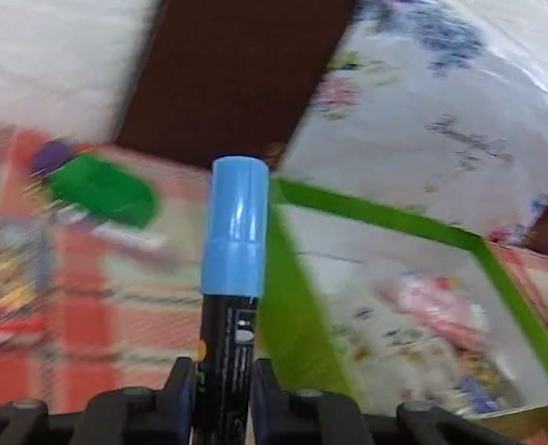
Operator: Can you tell if pixel column 494, row 12 is more than 0.27m away from the camera? Write 1 for yes and 0 for no.
Robot: 1
Operator: Which has more distance from the camera: pixel column 100, row 107 or pixel column 278, row 402? Reply in plain English.
Robot: Pixel column 100, row 107 is more distant.
Operator: Which is the far one, pixel column 496, row 441 or pixel column 286, row 362? Reply in plain English.
Robot: Pixel column 286, row 362 is further away.
